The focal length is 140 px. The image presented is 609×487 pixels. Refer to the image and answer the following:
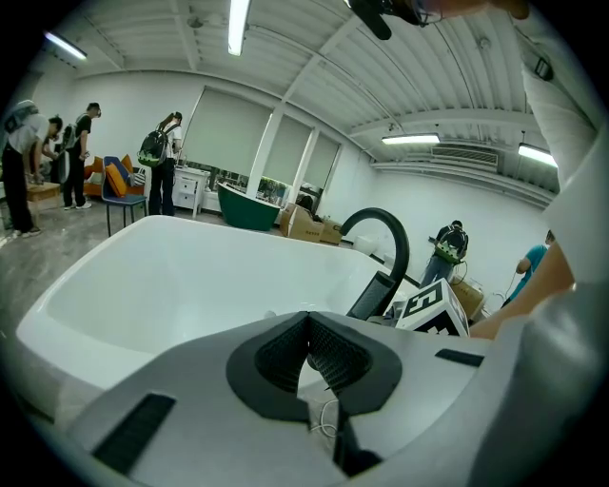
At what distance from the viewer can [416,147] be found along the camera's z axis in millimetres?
2313

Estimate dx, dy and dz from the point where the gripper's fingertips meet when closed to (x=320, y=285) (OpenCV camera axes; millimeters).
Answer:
(94, 256, 916)

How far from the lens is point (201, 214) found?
2.322 metres

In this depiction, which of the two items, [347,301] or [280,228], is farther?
[280,228]

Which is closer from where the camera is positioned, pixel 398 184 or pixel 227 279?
pixel 227 279

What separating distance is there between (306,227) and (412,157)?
3.041 m

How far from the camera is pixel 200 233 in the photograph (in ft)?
1.993

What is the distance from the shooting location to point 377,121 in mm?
2091

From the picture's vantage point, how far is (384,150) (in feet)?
10.135

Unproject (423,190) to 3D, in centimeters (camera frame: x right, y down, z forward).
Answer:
(270.6, -122.3, 265.3)

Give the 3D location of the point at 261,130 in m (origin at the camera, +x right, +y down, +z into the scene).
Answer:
(-0.918, -2.311, 2.419)

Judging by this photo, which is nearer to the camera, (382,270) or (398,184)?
(382,270)

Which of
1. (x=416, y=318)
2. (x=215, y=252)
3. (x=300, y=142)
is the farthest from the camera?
(x=300, y=142)

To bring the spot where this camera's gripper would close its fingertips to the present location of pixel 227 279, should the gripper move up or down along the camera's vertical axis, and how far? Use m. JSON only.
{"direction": "down", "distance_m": 0.140}

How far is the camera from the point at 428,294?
13.4 centimetres

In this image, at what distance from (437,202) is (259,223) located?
3704mm

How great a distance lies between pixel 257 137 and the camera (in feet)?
8.055

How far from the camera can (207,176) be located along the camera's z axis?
2.328 meters

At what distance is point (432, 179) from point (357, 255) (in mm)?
3187

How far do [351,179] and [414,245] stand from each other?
2276 millimetres

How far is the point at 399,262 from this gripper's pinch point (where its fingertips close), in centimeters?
16.6

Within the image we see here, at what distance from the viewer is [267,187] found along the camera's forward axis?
301.2 cm

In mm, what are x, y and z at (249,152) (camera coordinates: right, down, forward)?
(-1154, -1868, 2542)

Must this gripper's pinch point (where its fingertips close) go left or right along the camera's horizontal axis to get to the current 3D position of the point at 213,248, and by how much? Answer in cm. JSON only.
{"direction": "left", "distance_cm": 47.4}

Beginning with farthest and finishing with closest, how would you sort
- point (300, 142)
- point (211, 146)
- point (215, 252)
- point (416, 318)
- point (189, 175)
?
1. point (300, 142)
2. point (211, 146)
3. point (189, 175)
4. point (215, 252)
5. point (416, 318)

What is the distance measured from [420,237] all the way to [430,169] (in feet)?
4.813

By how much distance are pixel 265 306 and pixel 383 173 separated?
443.8 cm
